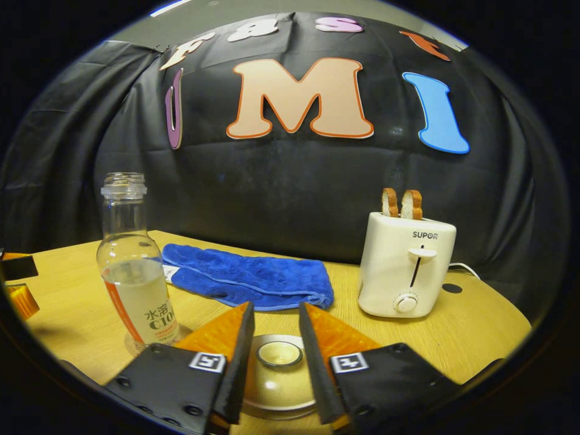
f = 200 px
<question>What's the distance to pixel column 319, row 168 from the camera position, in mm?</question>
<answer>455mm or so.</answer>
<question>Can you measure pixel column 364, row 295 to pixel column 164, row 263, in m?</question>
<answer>0.405m or so.</answer>
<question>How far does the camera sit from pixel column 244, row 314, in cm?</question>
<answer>Roughly 11.6cm.</answer>
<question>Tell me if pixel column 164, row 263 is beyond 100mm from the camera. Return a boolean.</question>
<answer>true</answer>
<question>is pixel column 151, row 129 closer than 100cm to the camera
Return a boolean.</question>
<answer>true</answer>
